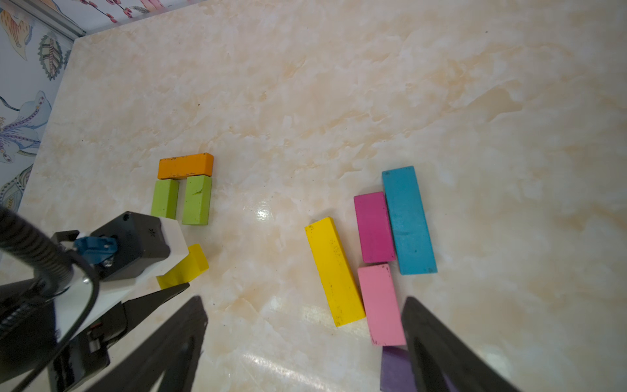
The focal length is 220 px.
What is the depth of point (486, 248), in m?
0.192
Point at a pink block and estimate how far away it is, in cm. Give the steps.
Position in the image: (381, 303)
Opposite edges: (365, 310), (397, 303)
Size in pixels = √((397 - 365)² + (310 - 303)²) = 33 px
Actual size ≈ 2.9 cm
Depth = focal length · actual size / size in pixels = 220 · 2.9 / 33 = 19.3 cm
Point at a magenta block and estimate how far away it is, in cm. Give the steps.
Position in the image: (373, 228)
Opposite edges: (358, 231), (390, 225)
Size in pixels = √((390 - 358)² + (231 - 225)²) = 33 px
Actual size ≈ 3.0 cm
Depth = focal length · actual size / size in pixels = 220 · 3.0 / 33 = 20.0 cm
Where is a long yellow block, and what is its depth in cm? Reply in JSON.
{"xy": [333, 271], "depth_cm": 21.4}
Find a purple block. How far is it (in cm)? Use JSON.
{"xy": [395, 370], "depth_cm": 18.2}
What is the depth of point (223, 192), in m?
0.296
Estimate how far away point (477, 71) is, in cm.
22.5
